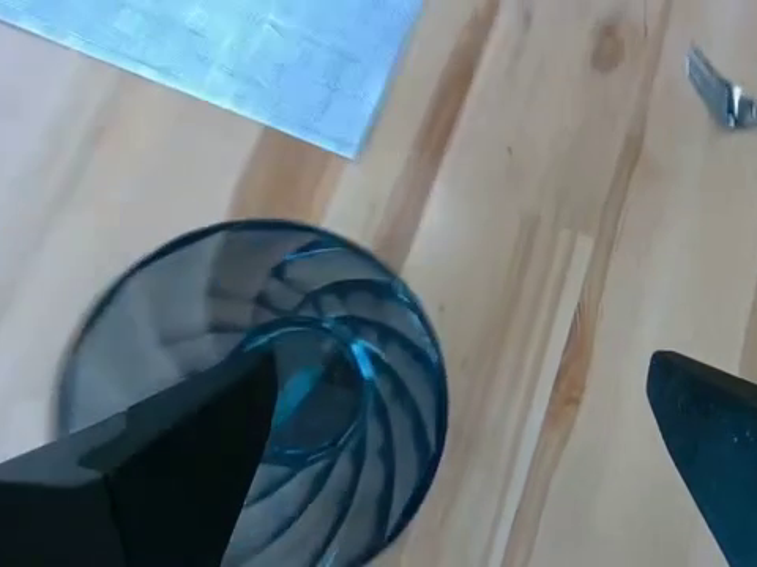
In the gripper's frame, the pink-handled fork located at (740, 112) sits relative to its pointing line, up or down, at 51 mm up.
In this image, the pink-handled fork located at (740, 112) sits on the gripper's right.
